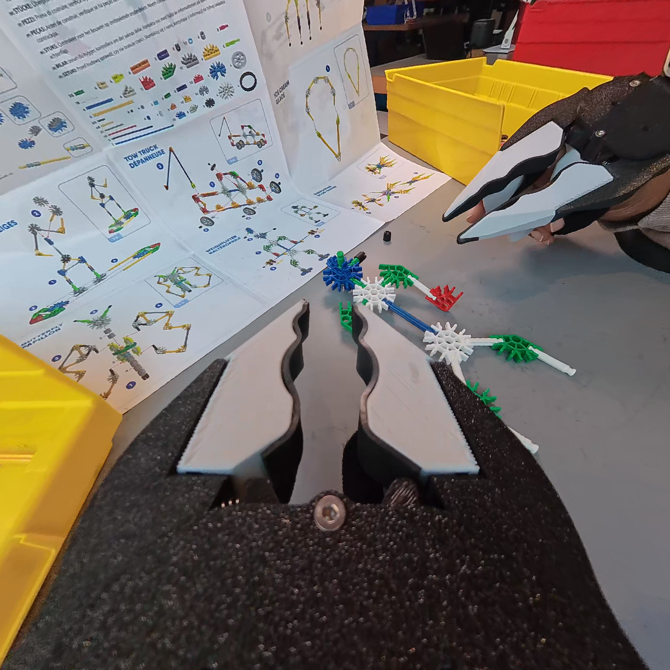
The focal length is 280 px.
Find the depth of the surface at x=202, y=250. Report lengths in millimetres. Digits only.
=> 337
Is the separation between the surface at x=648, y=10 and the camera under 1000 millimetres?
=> Yes.
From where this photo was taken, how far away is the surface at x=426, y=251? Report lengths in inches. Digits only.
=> 12.5
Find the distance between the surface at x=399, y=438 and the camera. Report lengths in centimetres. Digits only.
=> 7.0
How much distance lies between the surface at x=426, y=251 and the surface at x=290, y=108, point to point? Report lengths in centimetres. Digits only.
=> 26.0
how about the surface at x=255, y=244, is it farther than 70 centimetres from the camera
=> No.
